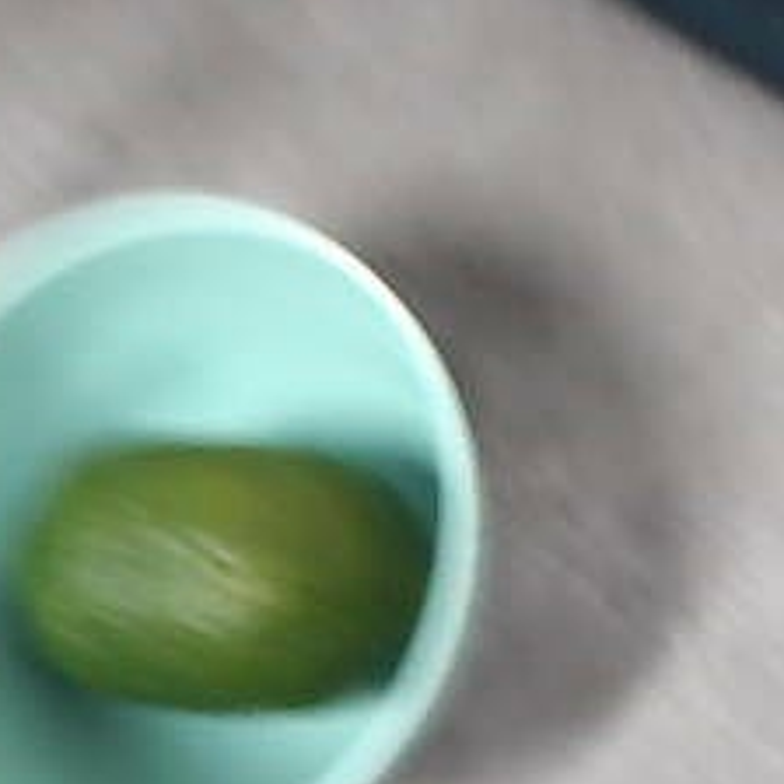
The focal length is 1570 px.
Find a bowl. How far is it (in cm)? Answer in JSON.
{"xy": [159, 316], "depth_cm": 30.3}
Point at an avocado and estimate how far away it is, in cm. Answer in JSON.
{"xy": [197, 575], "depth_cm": 26.6}
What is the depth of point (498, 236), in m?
0.311
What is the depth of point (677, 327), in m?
0.294
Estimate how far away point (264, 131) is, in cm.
33.6
